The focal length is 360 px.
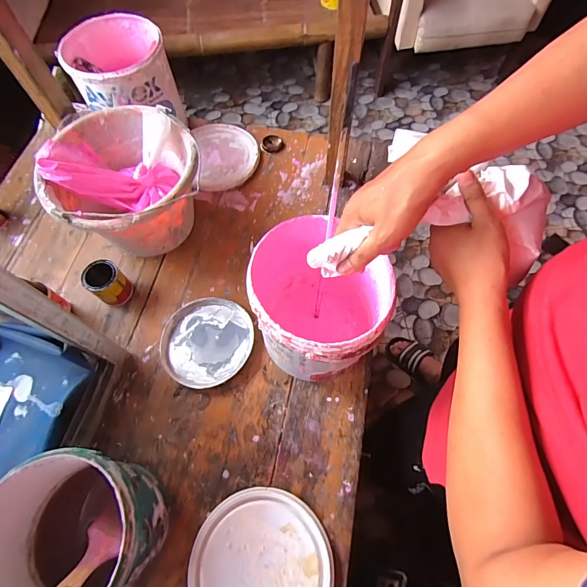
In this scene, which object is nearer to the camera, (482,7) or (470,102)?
(482,7)

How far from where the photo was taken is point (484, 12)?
155.9cm

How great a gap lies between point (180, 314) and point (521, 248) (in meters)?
0.50

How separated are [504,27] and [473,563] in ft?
6.76

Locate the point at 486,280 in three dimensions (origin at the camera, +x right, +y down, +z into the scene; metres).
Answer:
(0.182, -0.012, 0.342)

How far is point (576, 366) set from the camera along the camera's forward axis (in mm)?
282

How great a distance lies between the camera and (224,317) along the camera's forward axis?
2.034 feet

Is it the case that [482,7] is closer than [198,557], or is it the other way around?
[198,557]

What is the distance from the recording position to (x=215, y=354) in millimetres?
588

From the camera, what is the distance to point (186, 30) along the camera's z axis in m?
1.73

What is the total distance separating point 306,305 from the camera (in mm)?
617

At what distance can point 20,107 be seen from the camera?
1078mm

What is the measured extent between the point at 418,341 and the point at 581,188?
1125 millimetres

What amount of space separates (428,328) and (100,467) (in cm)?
120.5

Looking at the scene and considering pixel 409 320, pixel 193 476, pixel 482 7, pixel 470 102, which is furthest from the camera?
pixel 470 102

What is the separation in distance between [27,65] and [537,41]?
2.62 meters

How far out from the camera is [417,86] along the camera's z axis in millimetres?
1940

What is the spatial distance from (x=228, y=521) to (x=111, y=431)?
0.708 feet

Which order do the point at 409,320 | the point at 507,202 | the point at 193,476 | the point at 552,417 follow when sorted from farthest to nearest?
the point at 409,320 → the point at 193,476 → the point at 507,202 → the point at 552,417

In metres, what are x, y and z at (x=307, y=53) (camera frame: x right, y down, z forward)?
(0.086, -1.445, 2.186)

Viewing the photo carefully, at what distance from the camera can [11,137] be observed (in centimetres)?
111.3

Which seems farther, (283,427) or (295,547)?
(283,427)

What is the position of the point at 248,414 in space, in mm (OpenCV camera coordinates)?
(-68, 184, 551)
